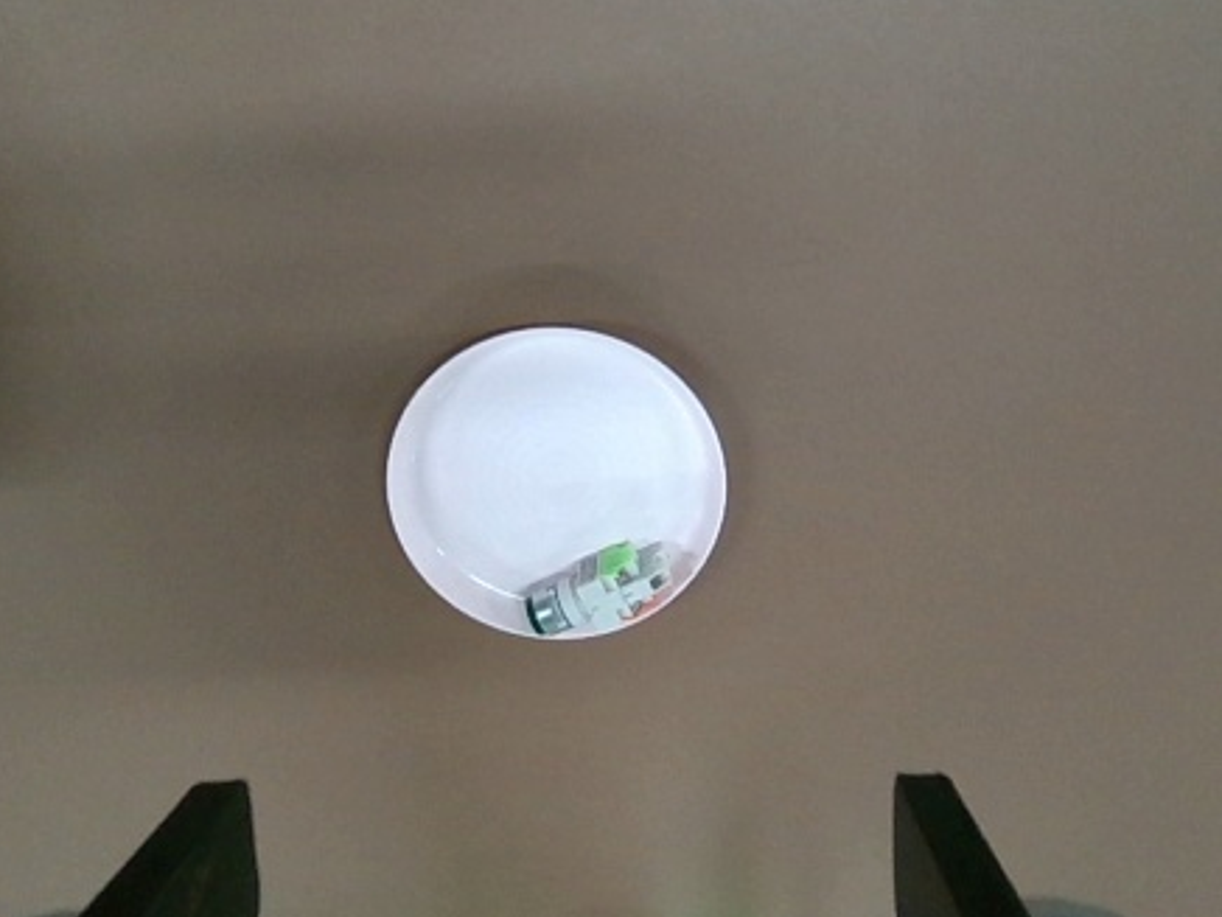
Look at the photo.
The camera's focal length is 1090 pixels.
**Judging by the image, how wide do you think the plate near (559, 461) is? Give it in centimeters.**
It measures about 18.5 cm.

